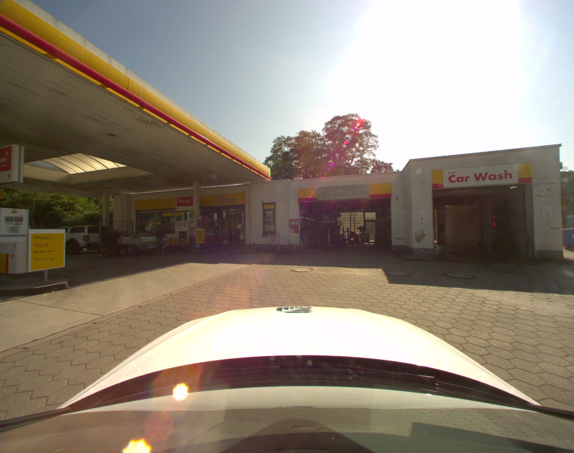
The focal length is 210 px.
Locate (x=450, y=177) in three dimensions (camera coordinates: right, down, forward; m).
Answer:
(7.08, -2.09, 9.55)

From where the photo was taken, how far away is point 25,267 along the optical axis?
18.0 ft

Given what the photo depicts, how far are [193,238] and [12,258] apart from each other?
8719mm

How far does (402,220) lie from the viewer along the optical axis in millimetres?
11963

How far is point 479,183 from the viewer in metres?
9.20

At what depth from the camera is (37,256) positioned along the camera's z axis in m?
5.25

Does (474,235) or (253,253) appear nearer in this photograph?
(253,253)

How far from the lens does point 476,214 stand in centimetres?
1384

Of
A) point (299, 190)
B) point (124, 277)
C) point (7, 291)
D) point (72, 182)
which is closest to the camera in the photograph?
point (7, 291)

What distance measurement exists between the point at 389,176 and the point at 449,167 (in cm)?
303

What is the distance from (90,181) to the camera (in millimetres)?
14153

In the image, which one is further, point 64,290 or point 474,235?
point 474,235

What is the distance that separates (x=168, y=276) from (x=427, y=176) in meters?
11.3

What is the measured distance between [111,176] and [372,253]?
53.9 feet

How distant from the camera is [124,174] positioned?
13.3 meters

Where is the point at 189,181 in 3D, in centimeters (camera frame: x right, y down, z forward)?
(-678, -290, 1437)

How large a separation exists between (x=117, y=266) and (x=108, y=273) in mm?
1639

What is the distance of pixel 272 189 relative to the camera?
1405 centimetres

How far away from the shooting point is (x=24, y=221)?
604 cm

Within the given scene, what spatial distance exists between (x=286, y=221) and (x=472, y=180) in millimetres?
9414

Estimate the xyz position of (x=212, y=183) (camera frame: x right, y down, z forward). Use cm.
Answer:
(-554, -291, 1518)

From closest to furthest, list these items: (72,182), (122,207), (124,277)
(124,277) → (72,182) → (122,207)

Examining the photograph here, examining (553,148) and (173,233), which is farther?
(173,233)
